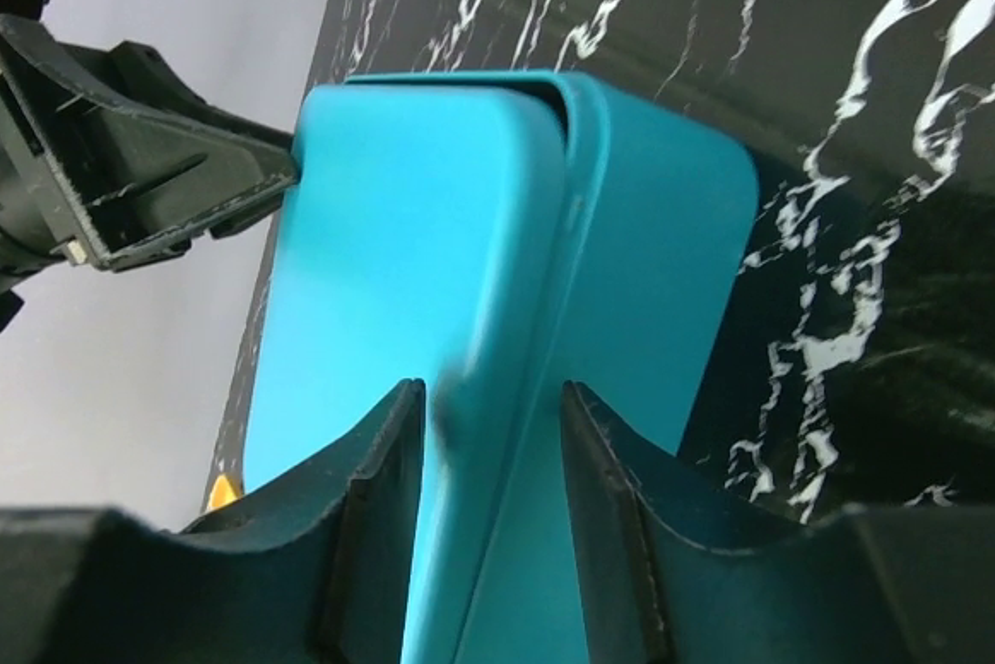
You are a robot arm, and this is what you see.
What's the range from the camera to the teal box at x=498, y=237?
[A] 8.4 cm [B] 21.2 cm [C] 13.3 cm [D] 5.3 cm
[C] 13.3 cm
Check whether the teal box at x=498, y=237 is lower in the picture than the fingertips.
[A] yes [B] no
[B] no
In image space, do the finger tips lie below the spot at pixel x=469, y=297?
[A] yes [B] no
[A] yes
